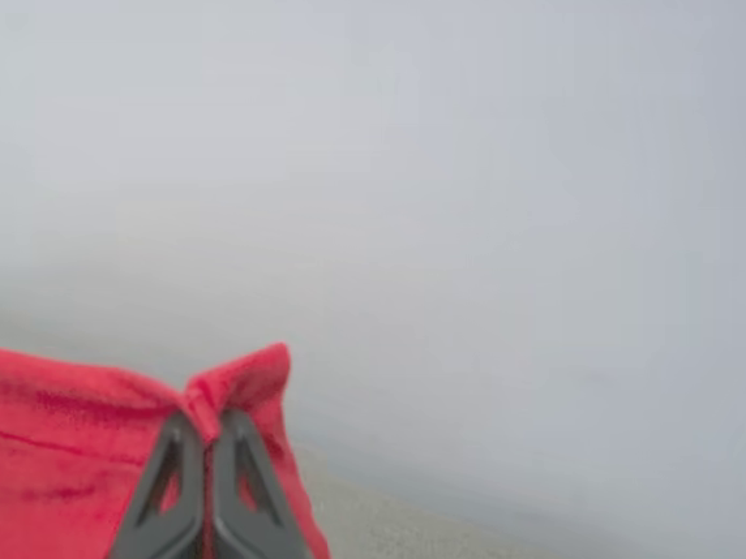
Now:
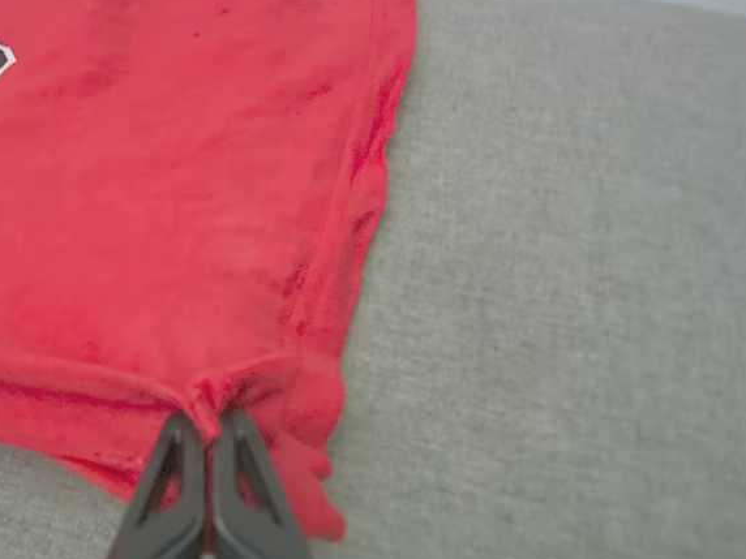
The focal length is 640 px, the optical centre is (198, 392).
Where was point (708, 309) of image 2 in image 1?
out of view
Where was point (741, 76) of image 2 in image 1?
out of view
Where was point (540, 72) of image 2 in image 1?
out of view
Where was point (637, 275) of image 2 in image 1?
out of view
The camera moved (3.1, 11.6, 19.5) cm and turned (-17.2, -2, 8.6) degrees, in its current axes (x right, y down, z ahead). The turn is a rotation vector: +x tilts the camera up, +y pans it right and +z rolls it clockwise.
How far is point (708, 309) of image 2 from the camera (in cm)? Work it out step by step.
Match in image 1: out of view, so can't triangulate
Depth ≈ 17.1 cm
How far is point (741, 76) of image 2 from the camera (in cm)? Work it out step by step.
Match in image 1: out of view, so can't triangulate
Depth ≈ 23.1 cm
